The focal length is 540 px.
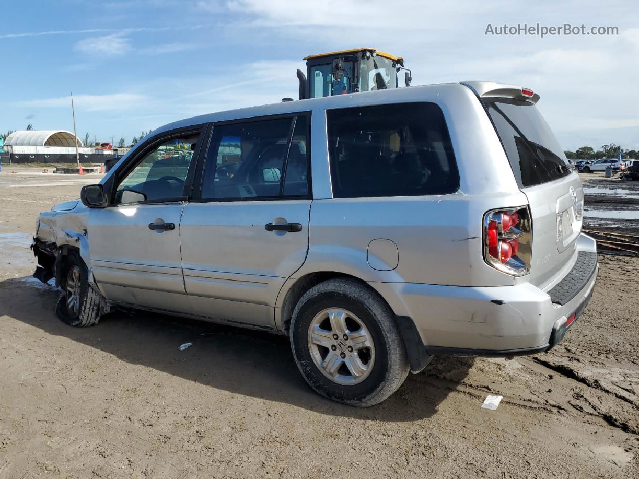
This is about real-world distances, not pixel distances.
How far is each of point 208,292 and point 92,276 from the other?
150 centimetres

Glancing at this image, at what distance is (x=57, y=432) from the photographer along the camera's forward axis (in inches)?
124

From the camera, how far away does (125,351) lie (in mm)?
4491

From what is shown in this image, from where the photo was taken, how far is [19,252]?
878 cm

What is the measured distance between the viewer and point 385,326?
3167mm

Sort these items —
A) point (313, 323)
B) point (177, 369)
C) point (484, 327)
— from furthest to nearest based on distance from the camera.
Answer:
point (177, 369)
point (313, 323)
point (484, 327)

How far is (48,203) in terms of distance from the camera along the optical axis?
16407 millimetres

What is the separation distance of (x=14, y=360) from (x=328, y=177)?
2.93 m

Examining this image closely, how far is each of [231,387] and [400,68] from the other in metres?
10.5

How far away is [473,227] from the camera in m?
2.83

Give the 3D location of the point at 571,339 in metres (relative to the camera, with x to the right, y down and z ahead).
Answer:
(2.10, 0.83, 4.49)

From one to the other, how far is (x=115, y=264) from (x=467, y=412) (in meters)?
3.09

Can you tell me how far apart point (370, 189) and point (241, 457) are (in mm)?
1682

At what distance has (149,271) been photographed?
4.37 meters

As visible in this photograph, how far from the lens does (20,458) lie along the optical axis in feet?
9.42

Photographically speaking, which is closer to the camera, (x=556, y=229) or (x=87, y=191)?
(x=556, y=229)

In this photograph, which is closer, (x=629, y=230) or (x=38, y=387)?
(x=38, y=387)

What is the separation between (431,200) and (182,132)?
2315 millimetres

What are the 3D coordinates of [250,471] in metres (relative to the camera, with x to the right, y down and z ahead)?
(-0.35, 1.18, 2.75)

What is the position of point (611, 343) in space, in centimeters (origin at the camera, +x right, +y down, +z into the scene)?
(236, 84, 437)

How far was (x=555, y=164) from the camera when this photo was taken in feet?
12.1

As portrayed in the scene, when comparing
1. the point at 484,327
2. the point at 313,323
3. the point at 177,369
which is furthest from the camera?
the point at 177,369

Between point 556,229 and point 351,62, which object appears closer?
point 556,229
